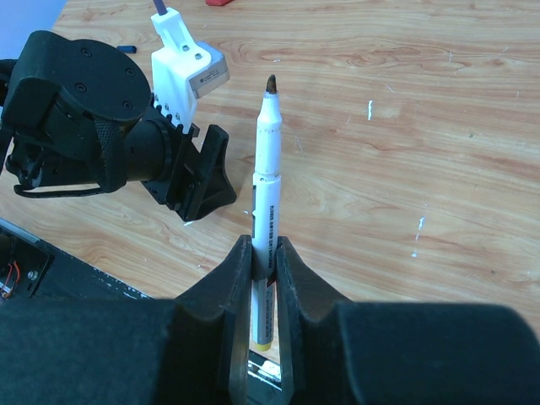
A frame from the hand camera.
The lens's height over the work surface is 34.2 centimeters.
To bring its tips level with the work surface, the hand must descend 20.7 centimeters.
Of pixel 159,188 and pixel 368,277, pixel 159,188 is higher.
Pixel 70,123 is 22.4 centimeters above the work surface.
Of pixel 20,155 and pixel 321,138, pixel 321,138 is lower.
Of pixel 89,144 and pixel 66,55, pixel 89,144 is lower.
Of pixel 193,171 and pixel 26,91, pixel 26,91 is higher.
